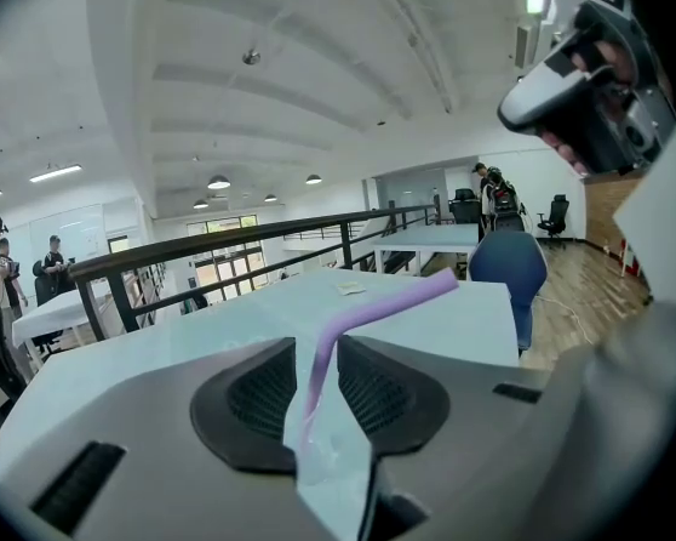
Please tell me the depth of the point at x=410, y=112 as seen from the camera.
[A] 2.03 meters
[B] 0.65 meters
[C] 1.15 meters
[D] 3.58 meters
[D] 3.58 meters
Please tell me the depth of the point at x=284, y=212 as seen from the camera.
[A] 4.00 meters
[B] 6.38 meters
[B] 6.38 meters
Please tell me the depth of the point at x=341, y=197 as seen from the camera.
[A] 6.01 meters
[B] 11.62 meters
[A] 6.01 meters
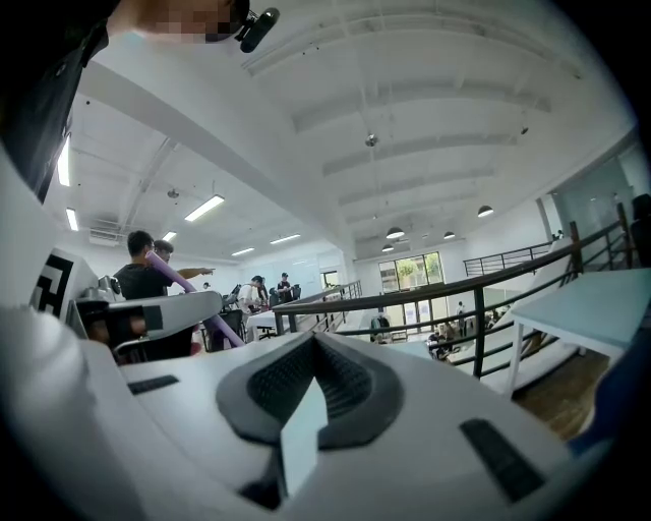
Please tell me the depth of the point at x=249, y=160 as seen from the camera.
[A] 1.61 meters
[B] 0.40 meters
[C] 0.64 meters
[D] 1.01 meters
[D] 1.01 meters
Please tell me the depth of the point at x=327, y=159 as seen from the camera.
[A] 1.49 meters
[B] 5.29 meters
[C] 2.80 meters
[C] 2.80 meters
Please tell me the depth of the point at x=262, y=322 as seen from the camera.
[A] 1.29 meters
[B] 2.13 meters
[B] 2.13 meters
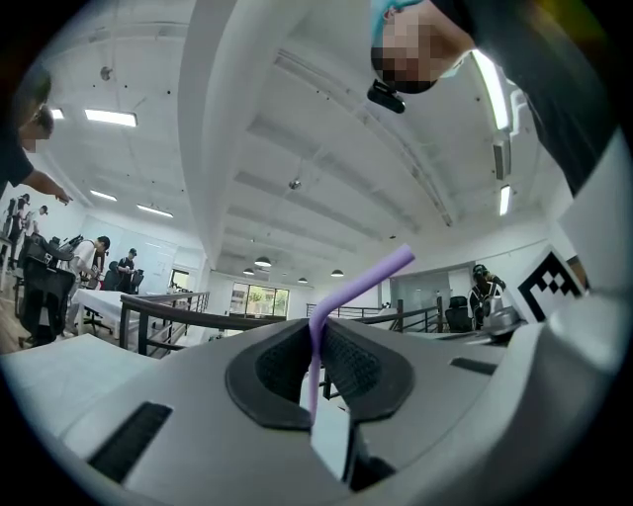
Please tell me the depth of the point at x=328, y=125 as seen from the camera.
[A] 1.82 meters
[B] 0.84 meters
[A] 1.82 meters
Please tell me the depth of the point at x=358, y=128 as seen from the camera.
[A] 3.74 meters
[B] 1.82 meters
[B] 1.82 meters
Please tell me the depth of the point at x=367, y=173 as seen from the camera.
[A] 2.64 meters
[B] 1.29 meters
[A] 2.64 meters
